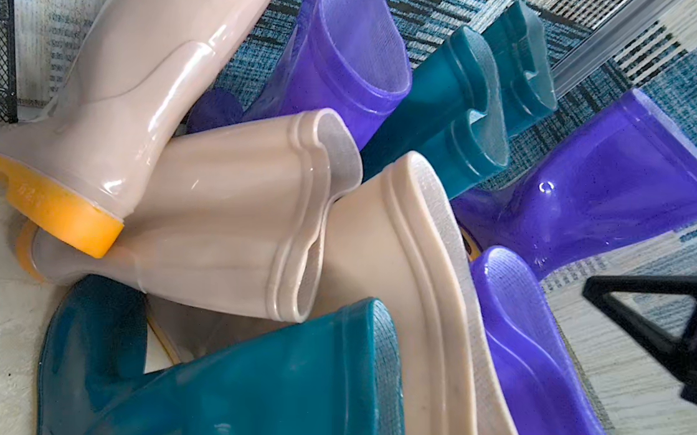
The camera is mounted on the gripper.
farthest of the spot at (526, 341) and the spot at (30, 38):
The spot at (30, 38).
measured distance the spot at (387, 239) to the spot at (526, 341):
8 cm.
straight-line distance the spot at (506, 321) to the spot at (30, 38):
49 cm.
